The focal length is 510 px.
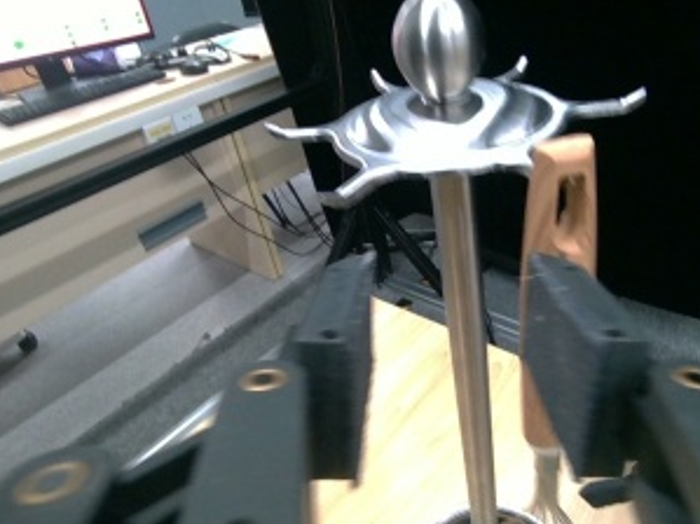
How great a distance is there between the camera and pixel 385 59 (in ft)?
4.456

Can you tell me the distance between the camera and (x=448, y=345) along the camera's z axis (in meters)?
0.626

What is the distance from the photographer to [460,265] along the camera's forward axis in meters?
0.212

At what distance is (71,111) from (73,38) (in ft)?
0.862

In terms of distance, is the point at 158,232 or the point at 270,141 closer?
the point at 158,232

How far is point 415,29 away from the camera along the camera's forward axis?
163 millimetres

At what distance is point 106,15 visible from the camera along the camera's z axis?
60.05 inches

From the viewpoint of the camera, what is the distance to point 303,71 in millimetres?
1362

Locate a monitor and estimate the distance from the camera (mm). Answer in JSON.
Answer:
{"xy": [19, 22], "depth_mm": 1421}

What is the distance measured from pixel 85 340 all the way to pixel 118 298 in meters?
0.220

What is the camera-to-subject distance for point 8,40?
4.661 feet

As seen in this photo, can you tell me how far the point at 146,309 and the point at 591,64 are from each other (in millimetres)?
1580

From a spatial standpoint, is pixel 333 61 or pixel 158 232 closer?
pixel 333 61

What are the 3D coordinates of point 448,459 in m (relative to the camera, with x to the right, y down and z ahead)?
(0.099, 0.198, 0.498)

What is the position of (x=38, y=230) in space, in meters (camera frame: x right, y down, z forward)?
(-0.752, -0.077, 1.300)

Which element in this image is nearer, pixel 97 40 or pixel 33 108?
pixel 33 108

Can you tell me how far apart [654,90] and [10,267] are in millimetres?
1493

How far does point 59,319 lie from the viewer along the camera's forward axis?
1.890 m
